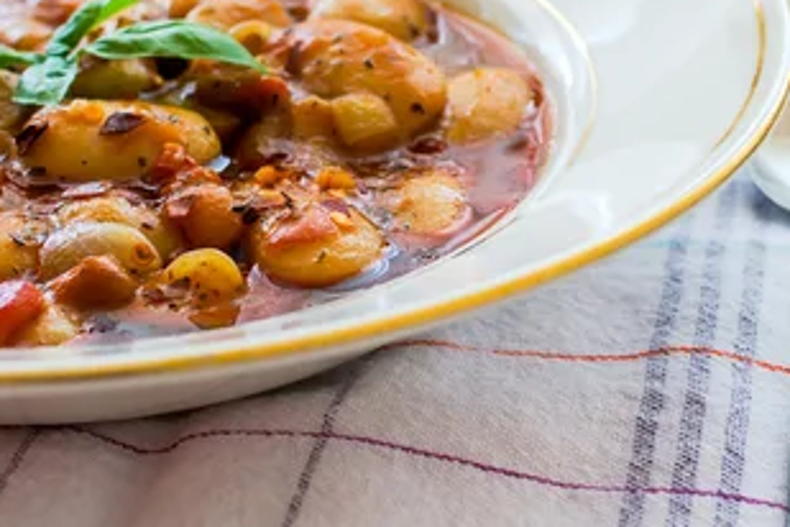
What's the distance to the green herb garnish near (175, 42) from the camera position? Answer in a sentence. -> It's 587 millimeters away.
Less than 500 millimeters from the camera: is that where the spot at pixel (499, 90) is? Return a boolean. -> false
distance from camera to the spot at pixel (11, 134)? Tell me briefly. -> Roughly 588 millimeters.
Give an estimate of the distance between the spot at pixel (11, 134) and the green herb garnish near (175, 42). Answer in a sentence. -> The distance is about 35 millimeters.
